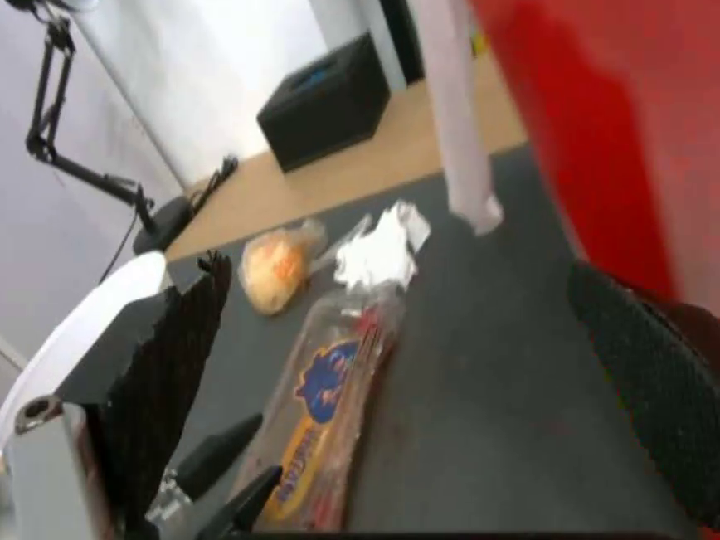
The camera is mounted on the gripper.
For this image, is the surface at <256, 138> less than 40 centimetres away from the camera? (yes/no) no
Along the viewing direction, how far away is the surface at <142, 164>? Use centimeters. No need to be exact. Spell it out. one hundred three centimetres
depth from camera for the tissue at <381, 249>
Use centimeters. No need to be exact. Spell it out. forty-two centimetres
